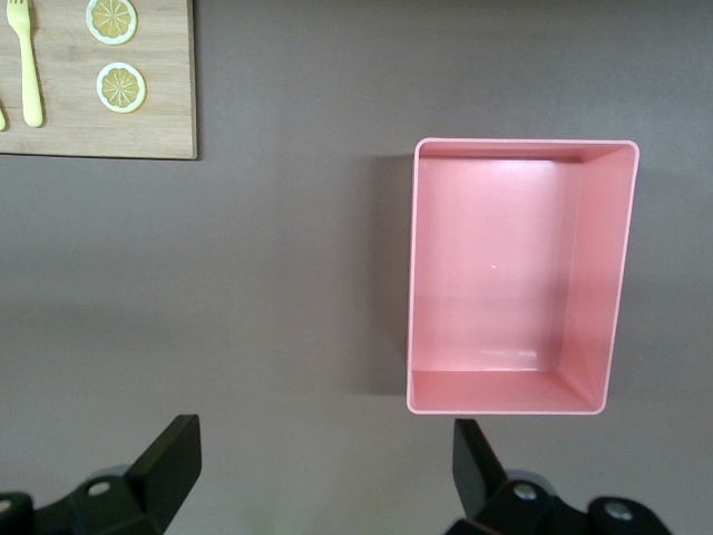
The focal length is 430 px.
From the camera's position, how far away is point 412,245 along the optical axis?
0.489 meters

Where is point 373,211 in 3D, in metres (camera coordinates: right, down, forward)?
(0.019, -0.077, 0.571)

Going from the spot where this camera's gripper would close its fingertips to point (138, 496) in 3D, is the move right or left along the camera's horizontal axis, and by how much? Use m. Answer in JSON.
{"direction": "left", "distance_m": 0.047}

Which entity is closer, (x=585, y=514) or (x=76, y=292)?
(x=585, y=514)

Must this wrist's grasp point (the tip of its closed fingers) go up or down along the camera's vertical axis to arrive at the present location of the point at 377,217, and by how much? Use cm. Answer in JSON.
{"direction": "up", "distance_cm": 12.8}

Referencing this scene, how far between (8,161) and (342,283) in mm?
468

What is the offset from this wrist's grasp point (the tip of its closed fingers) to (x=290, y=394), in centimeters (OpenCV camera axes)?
(-8.9, 12.0, 45.9)

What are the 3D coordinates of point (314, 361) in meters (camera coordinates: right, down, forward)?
(-0.063, 0.131, 0.613)

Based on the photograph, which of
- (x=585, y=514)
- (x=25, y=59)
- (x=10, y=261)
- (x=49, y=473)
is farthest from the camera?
(x=49, y=473)

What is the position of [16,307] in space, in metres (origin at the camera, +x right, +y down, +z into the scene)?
(-0.482, 0.053, 0.599)

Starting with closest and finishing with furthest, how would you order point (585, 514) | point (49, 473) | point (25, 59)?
1. point (585, 514)
2. point (25, 59)
3. point (49, 473)

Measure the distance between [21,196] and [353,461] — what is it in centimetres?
59.1

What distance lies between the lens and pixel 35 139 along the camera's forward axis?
54.6 centimetres

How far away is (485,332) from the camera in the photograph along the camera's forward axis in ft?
1.975

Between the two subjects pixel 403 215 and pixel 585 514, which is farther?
pixel 403 215

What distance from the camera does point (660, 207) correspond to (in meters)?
0.565

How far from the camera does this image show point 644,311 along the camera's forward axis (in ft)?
1.945

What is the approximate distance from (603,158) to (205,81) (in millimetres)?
499

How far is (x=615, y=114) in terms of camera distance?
543 mm

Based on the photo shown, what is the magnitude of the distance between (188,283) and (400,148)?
1.111 feet

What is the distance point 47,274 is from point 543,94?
0.703m

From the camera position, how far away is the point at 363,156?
55.7 centimetres

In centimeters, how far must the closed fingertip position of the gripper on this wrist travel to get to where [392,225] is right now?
43.1

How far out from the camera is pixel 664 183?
0.559 metres

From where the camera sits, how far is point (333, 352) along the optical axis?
610mm

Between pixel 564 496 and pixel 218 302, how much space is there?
1.939 feet

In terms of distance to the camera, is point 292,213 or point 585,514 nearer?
point 585,514
